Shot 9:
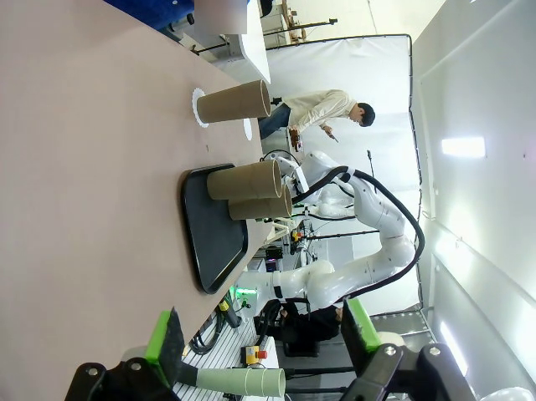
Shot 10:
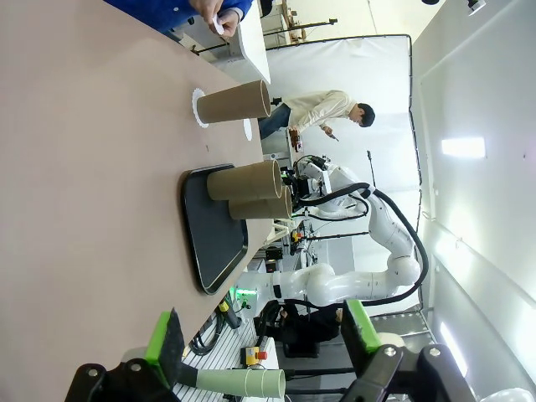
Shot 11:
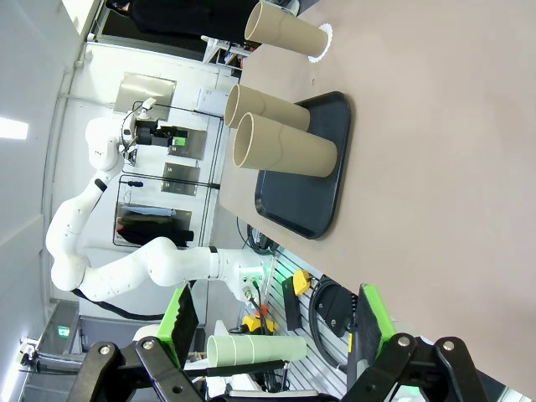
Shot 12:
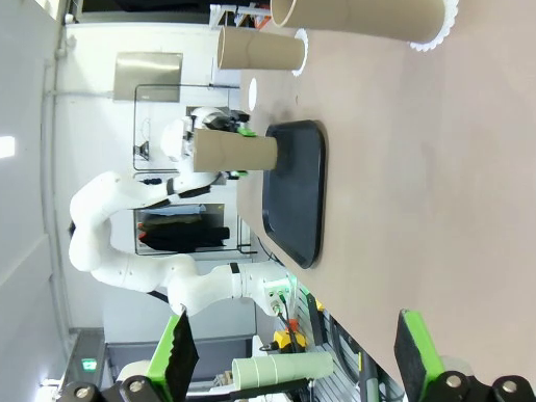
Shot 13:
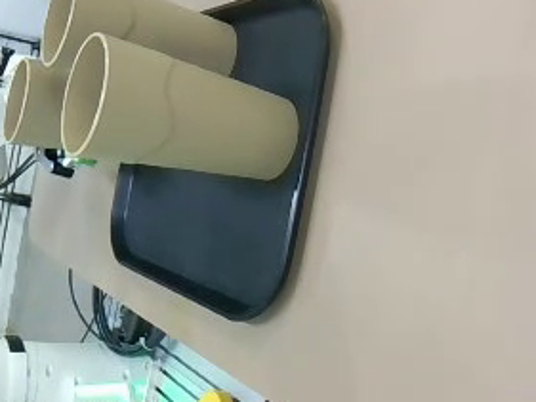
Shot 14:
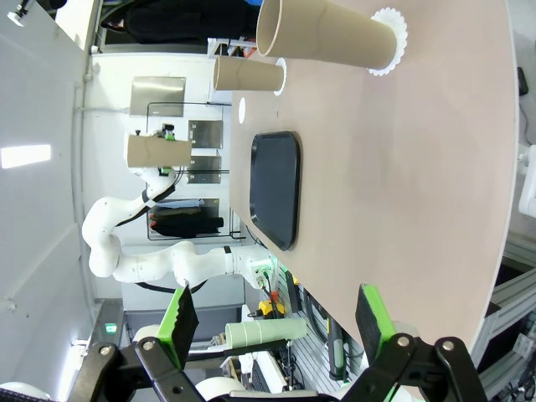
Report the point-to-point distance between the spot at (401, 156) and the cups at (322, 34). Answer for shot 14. I'd say 16 centimeters.
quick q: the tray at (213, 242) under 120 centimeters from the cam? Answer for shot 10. yes
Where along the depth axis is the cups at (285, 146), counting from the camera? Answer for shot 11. Maybe 45 centimeters.
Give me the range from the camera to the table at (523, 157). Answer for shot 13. About 35 centimeters from the camera.
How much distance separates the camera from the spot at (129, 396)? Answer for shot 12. Maybe 9 centimeters.
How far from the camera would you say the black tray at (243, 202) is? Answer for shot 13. Depth: 56 centimeters.
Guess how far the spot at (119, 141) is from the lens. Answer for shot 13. 44 centimeters.
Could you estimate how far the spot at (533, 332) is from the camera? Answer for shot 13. About 33 centimeters from the camera.
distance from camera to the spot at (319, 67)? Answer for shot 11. Depth: 58 centimeters.
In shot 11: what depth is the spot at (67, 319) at It's 366 centimeters away.
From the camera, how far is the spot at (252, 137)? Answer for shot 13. 49 centimeters or so.
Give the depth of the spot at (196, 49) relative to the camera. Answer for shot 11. 401 centimeters or so.
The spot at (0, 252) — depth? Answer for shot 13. Roughly 414 centimeters.
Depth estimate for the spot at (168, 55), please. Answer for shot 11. It's 386 centimeters away.
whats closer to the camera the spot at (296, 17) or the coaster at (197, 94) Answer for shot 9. It looks like the coaster at (197, 94) is nearer.
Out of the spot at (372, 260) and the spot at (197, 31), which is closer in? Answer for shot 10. The nearer one is the spot at (197, 31).
